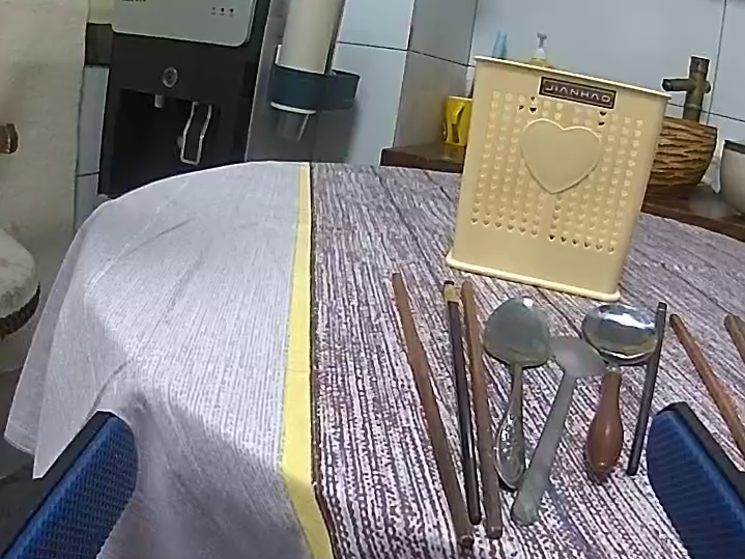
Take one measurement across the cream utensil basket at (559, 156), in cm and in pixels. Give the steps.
Actual size ≈ 13.0 cm
Edges: (466, 161), (642, 197)
Size in the image = √((642 - 466)² + (197 - 161)²) = 180 px
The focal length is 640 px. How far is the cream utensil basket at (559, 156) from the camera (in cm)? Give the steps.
Depth = focal length × actual size / size in the image = 640 × 13.0 / 180 = 46.2 cm
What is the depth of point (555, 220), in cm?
44.5
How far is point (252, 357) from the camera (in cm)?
28.4
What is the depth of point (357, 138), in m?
1.22
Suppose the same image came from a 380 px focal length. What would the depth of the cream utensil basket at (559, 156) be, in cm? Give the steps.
Depth = focal length × actual size / size in the image = 380 × 13.0 / 180 = 27.4 cm
